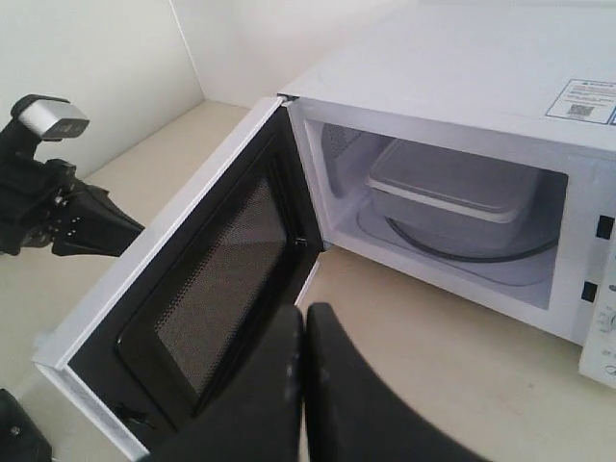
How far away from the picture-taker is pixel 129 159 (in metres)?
1.027

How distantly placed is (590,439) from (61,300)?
0.692m

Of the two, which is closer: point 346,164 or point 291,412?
point 291,412

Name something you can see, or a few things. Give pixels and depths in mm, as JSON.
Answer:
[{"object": "container", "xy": [451, 188], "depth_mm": 549}]

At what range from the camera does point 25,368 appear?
2.071 ft

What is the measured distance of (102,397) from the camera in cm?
33.4

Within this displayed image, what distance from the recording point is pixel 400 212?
611 mm

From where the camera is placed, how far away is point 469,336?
534mm

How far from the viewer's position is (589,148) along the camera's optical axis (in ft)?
1.144

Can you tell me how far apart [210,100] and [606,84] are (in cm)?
92.9

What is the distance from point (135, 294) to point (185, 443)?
0.315m

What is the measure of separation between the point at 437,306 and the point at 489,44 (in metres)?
0.302

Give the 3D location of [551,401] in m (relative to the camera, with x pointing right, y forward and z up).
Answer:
(0.236, 0.461, -0.184)

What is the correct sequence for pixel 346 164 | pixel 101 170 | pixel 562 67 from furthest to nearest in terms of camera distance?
pixel 101 170 > pixel 346 164 > pixel 562 67

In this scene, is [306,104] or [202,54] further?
[202,54]

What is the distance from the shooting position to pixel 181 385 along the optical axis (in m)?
0.420

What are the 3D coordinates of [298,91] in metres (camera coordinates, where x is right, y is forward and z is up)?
(-0.009, 0.520, 0.131)

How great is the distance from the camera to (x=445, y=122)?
0.416m
